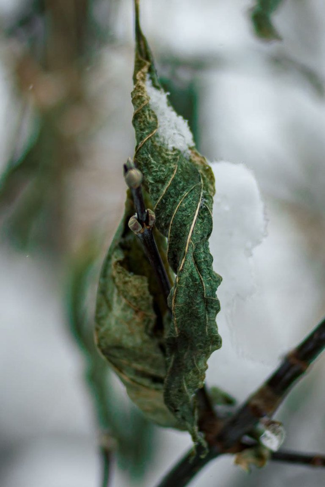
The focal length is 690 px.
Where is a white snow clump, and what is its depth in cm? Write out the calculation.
Position in the image: (235, 238)
Edge pixels: (235, 164), (237, 349)
Span in the image = sqrt((237 - 235)**2 + (349 - 164)**2) = 185 px
Real span ~ 3.5 cm
Depth = focal length * real span / span in the image = 690 * 3.5 / 185 = 13.1 cm
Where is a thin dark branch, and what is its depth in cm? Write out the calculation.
Position in the image: (145, 226)
Edge pixels: (128, 160), (166, 302)
Span in the image = sqrt((166 - 128)**2 + (302 - 160)**2) = 147 px
Real span ~ 2.3 cm
Depth = focal length * real span / span in the image = 690 * 2.3 / 147 = 10.8 cm
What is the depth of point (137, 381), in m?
0.134
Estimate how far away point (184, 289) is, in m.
0.109
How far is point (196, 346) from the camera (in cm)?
11.4
